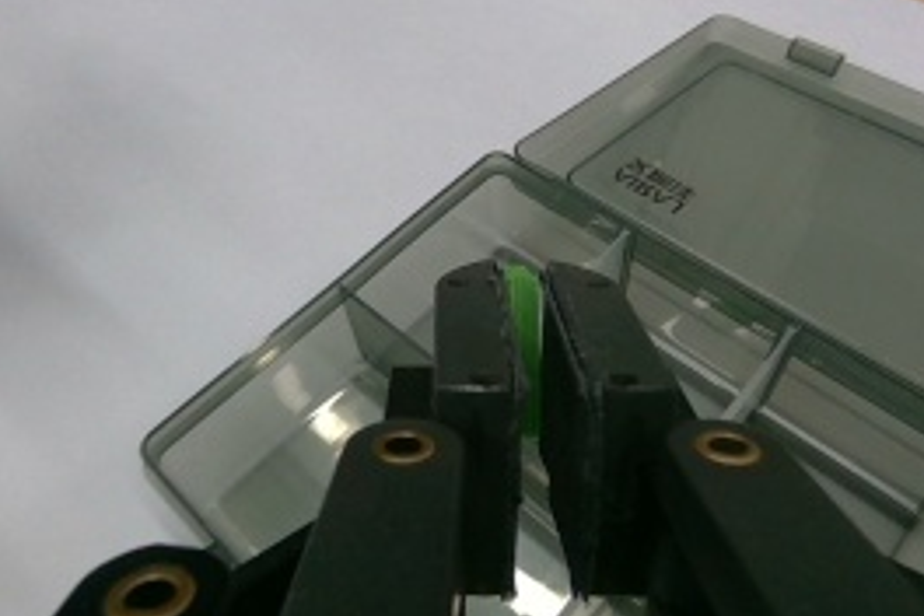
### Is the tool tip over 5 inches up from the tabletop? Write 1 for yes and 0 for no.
0

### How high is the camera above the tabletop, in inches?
7.9 inches

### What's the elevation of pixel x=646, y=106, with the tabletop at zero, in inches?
0.7 inches

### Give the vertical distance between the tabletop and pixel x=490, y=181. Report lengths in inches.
1.5 inches

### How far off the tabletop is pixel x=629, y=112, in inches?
0.8 inches

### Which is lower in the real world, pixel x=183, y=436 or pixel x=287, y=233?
pixel x=287, y=233

